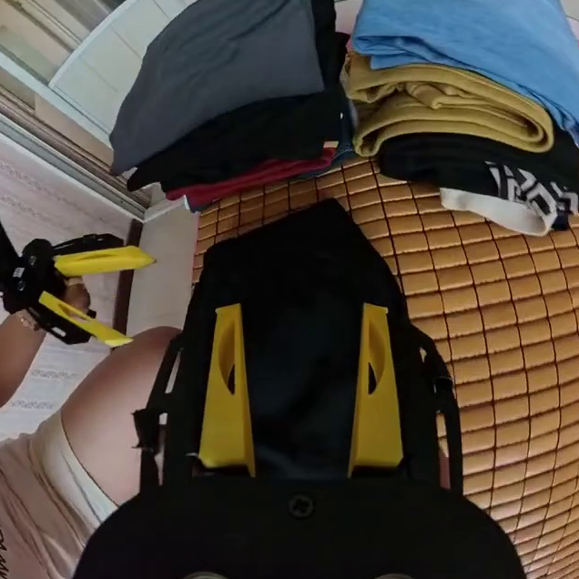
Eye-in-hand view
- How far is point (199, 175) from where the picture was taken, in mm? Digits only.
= 288
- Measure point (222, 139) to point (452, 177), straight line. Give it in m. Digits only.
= 0.231
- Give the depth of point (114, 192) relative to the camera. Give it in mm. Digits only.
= 1230
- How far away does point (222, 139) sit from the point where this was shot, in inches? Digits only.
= 9.4
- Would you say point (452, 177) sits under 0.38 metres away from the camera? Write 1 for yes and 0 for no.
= 1
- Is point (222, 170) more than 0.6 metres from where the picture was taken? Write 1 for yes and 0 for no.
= 0
